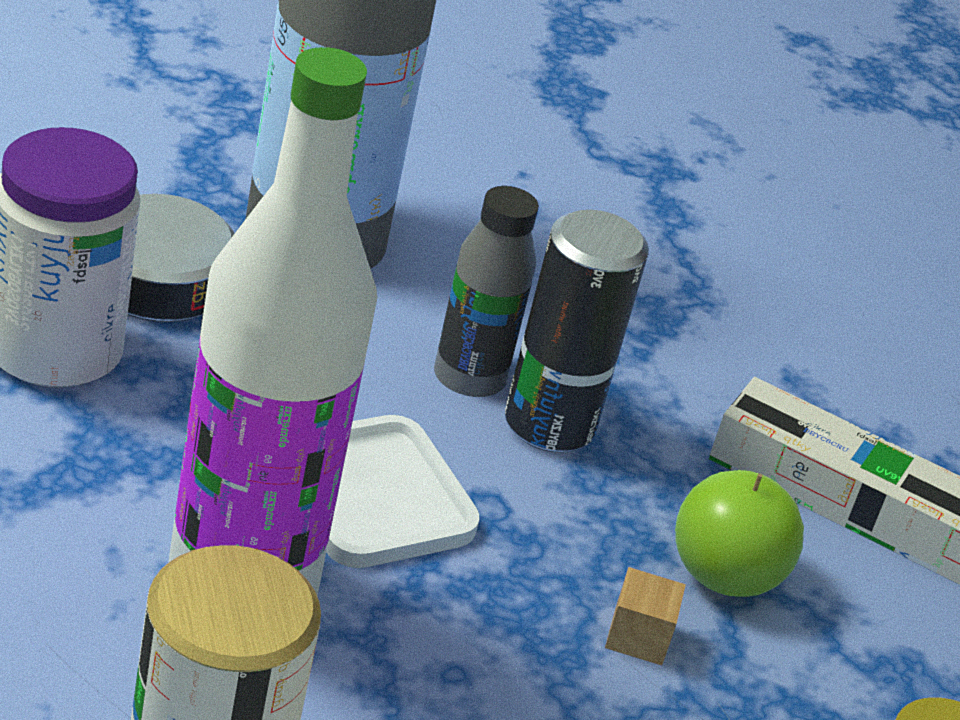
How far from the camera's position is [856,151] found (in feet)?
5.06

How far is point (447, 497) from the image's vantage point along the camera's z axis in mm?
1166

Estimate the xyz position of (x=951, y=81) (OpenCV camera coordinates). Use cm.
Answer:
(35.6, -21.1, 165.1)

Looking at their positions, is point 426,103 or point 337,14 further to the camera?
point 426,103

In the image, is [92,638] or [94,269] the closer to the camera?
[92,638]

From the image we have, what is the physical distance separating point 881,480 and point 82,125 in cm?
55.0

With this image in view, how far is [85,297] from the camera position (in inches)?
44.87

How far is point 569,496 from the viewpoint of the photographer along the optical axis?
46.86 inches

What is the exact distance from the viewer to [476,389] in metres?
1.24

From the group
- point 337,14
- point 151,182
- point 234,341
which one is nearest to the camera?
point 234,341

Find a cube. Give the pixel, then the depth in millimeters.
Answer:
[645, 616], 1085 millimeters

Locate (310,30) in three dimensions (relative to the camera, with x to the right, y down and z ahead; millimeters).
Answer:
(-94, -182, 1208)

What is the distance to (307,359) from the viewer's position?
0.96 meters

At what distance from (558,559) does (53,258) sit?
30.5 centimetres

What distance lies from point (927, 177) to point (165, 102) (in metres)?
0.53

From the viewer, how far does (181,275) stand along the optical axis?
4.012ft

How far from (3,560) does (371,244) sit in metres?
0.33

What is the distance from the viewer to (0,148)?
1345 millimetres
